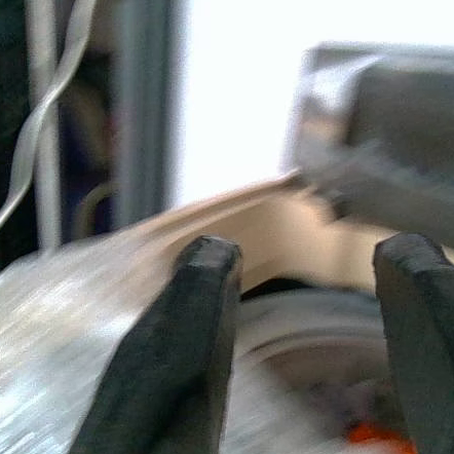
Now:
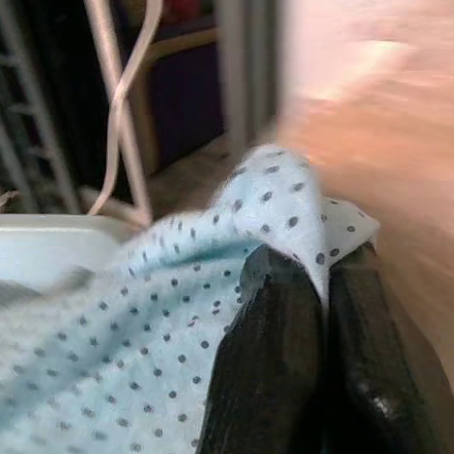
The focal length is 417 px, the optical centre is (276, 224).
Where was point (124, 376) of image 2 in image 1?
out of view
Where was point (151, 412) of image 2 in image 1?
out of view
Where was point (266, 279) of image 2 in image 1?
on the gripper
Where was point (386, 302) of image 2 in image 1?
on the gripper
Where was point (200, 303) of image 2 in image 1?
out of view
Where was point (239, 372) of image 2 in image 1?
on the gripper
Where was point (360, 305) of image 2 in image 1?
on the gripper
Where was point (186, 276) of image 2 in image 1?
out of view
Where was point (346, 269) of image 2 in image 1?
on the gripper
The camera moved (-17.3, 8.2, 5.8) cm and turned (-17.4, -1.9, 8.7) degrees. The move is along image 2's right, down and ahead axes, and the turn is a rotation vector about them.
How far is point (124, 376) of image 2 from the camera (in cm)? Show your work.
Same point in image 1: out of view, so can't triangulate
Depth by eye ≈ 10.8 cm
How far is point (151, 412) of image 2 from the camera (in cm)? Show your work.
Same point in image 1: out of view, so can't triangulate
Depth by eye ≈ 10.3 cm
